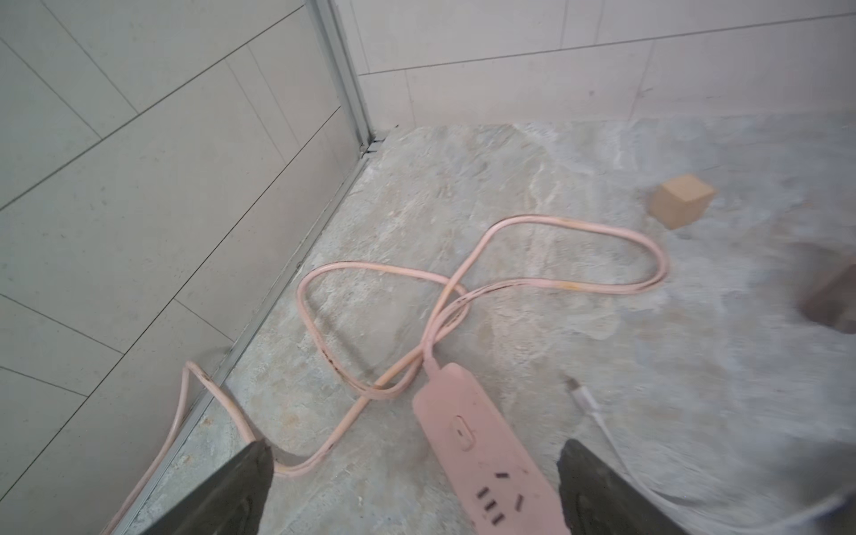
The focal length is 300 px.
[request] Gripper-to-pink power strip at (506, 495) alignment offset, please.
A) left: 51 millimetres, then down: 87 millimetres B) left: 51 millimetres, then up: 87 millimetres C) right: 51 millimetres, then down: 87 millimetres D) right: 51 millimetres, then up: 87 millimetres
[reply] C)
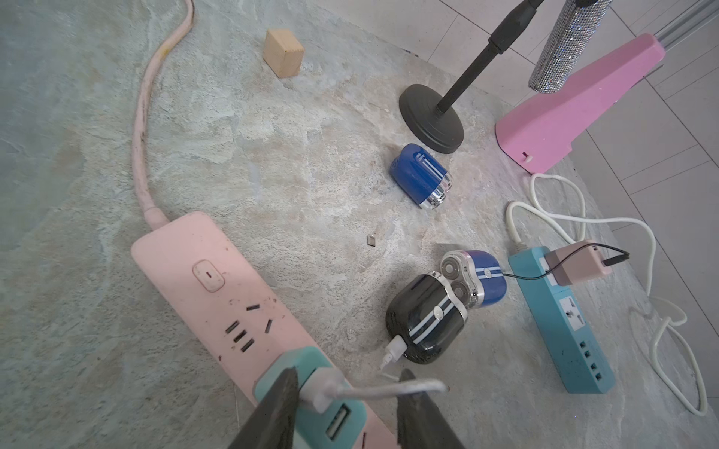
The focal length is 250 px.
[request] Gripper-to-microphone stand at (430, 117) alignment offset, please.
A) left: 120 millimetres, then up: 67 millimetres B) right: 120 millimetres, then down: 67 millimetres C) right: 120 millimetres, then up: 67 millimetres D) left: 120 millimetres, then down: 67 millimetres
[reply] C)
